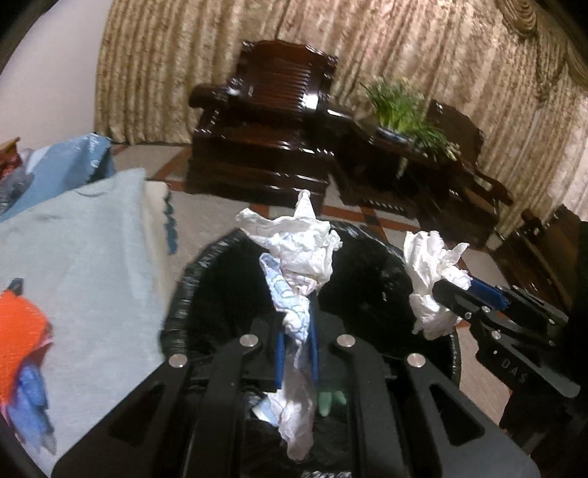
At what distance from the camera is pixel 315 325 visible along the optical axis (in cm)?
9.1

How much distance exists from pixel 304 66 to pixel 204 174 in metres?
1.070

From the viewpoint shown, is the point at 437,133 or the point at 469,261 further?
the point at 469,261

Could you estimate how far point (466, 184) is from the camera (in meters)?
1.269

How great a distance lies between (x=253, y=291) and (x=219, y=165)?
0.999 m

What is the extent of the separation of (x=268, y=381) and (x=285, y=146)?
3.827 ft

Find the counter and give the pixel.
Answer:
[90,266]

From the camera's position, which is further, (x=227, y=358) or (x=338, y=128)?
(x=338, y=128)

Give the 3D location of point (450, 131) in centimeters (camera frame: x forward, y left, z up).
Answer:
(152.8, -140.0, 96.6)

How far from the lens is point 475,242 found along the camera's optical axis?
4.994 feet

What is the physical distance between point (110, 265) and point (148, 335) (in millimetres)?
112

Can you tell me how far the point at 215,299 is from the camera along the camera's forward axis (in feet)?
0.815

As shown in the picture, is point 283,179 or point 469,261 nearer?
point 283,179

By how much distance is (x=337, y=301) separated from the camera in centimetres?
37.3

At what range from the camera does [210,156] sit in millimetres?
1105

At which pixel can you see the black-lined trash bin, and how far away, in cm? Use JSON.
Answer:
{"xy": [191, 281], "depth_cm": 20.7}

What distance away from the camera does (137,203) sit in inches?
10.98

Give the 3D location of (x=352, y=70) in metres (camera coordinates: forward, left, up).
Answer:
(1.393, -0.450, 1.320)

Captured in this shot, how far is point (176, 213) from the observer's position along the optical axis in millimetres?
1088
